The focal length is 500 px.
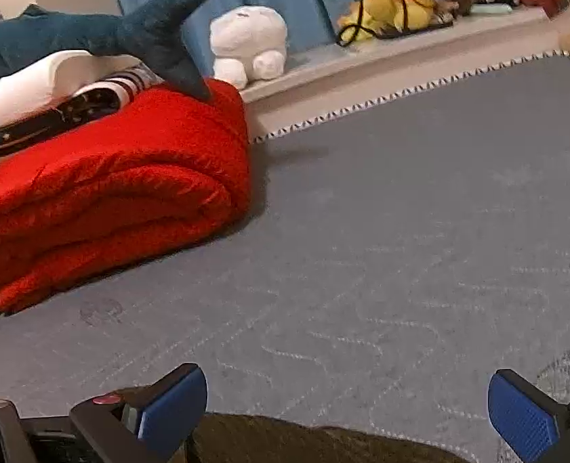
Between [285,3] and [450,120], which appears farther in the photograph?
[285,3]

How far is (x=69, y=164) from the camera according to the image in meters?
0.764

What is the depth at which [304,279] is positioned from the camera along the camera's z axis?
0.602 metres

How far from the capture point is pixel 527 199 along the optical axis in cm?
56.4

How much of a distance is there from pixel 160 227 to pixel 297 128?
1.876 feet

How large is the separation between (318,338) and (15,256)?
670 millimetres

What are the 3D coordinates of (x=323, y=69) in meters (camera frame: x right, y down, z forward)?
(0.091, -0.411, 1.236)

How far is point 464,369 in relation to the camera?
0.371 metres

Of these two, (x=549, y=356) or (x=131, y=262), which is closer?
(x=549, y=356)

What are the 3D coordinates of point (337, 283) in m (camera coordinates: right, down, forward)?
(0.059, 0.059, 0.565)

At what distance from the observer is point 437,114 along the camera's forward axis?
998 mm

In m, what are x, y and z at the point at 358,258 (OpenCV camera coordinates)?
(0.087, 0.032, 0.598)

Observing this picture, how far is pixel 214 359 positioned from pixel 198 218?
0.343 m

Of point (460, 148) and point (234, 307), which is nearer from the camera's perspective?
point (234, 307)

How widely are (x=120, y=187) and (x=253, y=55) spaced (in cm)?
66.8

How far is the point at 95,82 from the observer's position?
35.01 inches

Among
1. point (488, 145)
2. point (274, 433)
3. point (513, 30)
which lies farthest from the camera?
point (513, 30)

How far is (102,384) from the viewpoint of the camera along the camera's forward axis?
1.838ft

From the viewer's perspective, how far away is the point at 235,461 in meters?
0.324

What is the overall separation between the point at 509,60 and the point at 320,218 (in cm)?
81.1

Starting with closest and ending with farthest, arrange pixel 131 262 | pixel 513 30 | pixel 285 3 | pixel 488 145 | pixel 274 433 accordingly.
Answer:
pixel 274 433 → pixel 488 145 → pixel 131 262 → pixel 513 30 → pixel 285 3

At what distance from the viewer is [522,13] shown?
1.124 meters

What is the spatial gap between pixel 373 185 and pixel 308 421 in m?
0.468
